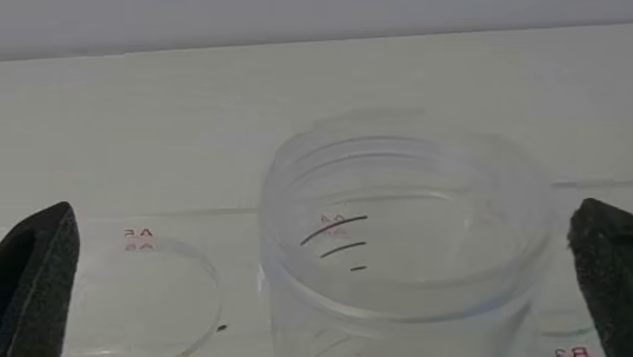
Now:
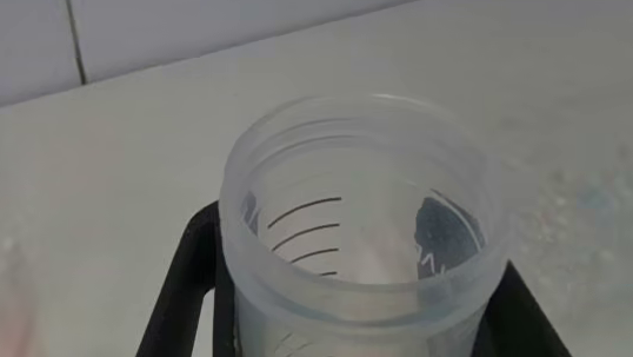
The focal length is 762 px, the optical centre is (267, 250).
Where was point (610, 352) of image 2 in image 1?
out of view
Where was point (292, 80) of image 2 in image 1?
[53, 121]
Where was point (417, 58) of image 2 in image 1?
[275, 124]
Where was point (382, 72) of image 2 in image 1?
[203, 135]
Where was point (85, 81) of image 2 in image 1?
out of view
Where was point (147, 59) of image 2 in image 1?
out of view
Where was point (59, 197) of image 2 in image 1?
out of view
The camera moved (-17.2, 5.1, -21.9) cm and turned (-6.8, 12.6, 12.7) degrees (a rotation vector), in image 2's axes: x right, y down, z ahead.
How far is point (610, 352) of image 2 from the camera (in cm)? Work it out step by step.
Match in image 1: out of view, so can't triangulate
Depth ≈ 37.0 cm
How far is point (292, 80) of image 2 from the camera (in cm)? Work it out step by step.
Match in image 1: (53, 121)
Lens distortion: small
Corrected for the turn = (53, 121) rotated by (6.8, -12.6, -12.7) degrees = (-188, 86)
Disparity in x = -188 - 292 = -480 px
Pixels from centre = -188 - 267 = -455 px
Depth = (focal length × move right - pixels from centre × move ahead) / disparity = (762 × (-17.2) - (-455) × (-21.9)) / (-480) = (-13106.4 - 9964.5) / (-480) = -23070.9 / (-480) = 48.1 cm
